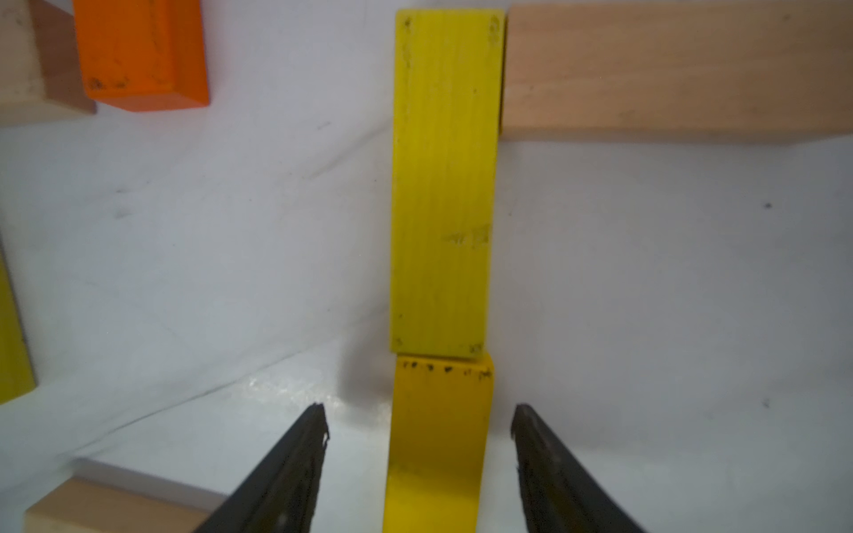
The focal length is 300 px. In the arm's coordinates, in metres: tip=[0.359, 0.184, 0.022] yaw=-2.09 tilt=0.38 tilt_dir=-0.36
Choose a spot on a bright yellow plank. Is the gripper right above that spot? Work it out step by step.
Bright yellow plank: at (443, 184)
Going straight down, the gripper lands at: (418, 426)
Gap right in the picture ~ 0.006 m
Gap up in the picture ~ 0.069 m
Picture right, in the arm's axes = (cos(yaw), sin(yaw)) = (cos(-2.09), sin(-2.09)) = (-0.496, -0.868)
Picture up, in the arm's axes = (-sin(yaw), cos(yaw)) = (0.868, -0.496)
Move = gap right * picture right + gap up * picture up = 0.006 * (-0.496, -0.868) + 0.069 * (0.868, -0.496) = (0.057, -0.039) m
Target = tip + move = (0.359, 0.184) + (0.057, -0.039) = (0.416, 0.145) m
Length of the move = sqrt(0.057**2 + (-0.039)**2) = 0.069 m
Lined up (within 0.02 m)? 0.069 >= 0.02, so no
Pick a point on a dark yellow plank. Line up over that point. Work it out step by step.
Dark yellow plank: at (439, 443)
Going straight down, the gripper lands at: (418, 426)
Gap right in the picture ~ 0.007 m
Gap up in the picture ~ -0.002 m
Picture right, in the arm's axes = (cos(yaw), sin(yaw)) = (cos(-2.09), sin(-2.09)) = (-0.496, -0.868)
Picture up, in the arm's axes = (-sin(yaw), cos(yaw)) = (0.868, -0.496)
Move = gap right * picture right + gap up * picture up = 0.007 * (-0.496, -0.868) + (-0.002) * (0.868, -0.496) = (-0.005, -0.005) m
Target = tip + move = (0.359, 0.184) + (-0.005, -0.005) = (0.354, 0.179) m
Length of the move = sqrt((-0.005)**2 + (-0.005)**2) = 0.007 m
Lined up before moving (within 0.02 m)? 0.007 < 0.02, so yes
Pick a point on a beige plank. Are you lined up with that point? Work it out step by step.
Beige plank: at (668, 68)
Going straight down, the gripper lands at: (418, 426)
Gap right in the picture ~ 0.064 m
Gap up in the picture ~ 0.096 m
Picture right, in the arm's axes = (cos(yaw), sin(yaw)) = (cos(-2.09), sin(-2.09)) = (-0.496, -0.868)
Picture up, in the arm's axes = (-sin(yaw), cos(yaw)) = (0.868, -0.496)
Move = gap right * picture right + gap up * picture up = 0.064 * (-0.496, -0.868) + 0.096 * (0.868, -0.496) = (0.052, -0.103) m
Target = tip + move = (0.359, 0.184) + (0.052, -0.103) = (0.411, 0.081) m
Length of the move = sqrt(0.052**2 + (-0.103)**2) = 0.115 m
Lined up (within 0.02 m)? 0.115 >= 0.02, so no
